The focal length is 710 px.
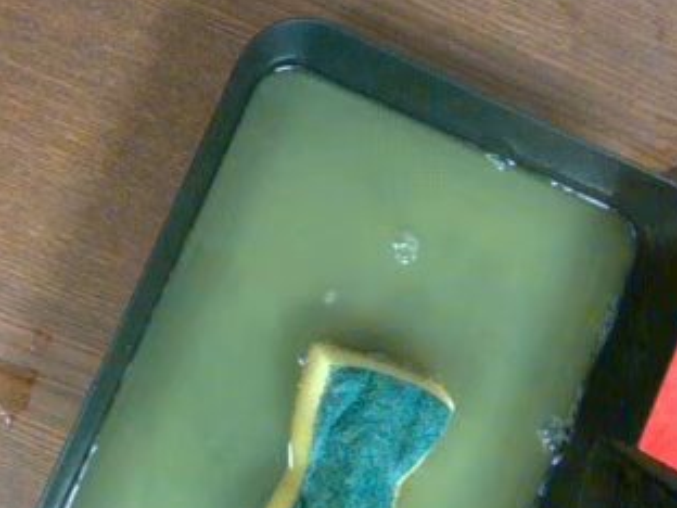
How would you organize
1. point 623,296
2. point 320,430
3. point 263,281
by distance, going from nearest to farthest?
point 320,430
point 263,281
point 623,296

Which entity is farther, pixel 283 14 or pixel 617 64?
pixel 617 64

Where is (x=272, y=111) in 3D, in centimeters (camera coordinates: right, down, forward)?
(-2.8, -5.9, 28.8)

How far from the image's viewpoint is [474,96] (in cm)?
27.0

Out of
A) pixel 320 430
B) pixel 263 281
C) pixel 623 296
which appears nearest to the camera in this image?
pixel 320 430

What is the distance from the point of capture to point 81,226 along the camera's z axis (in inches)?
10.87

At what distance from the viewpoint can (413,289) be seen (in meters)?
0.30

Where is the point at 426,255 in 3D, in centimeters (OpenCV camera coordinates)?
(3.5, 0.0, 29.8)

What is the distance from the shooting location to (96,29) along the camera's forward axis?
0.923 ft

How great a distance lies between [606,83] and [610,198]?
55 mm

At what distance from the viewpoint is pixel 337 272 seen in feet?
0.95

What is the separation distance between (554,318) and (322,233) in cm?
10.3

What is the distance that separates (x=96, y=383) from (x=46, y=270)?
2.26 inches

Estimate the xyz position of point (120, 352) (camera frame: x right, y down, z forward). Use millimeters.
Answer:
(-83, 38, 260)

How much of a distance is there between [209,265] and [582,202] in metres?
0.16

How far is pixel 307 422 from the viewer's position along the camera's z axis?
0.873 feet

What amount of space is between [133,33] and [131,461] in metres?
0.17

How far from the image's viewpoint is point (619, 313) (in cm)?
30.8

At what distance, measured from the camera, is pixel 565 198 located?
0.31 metres

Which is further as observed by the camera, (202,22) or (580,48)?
(580,48)

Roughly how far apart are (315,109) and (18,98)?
0.403 ft

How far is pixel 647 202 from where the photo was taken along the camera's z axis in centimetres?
29.2

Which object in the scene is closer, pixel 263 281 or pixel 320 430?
pixel 320 430
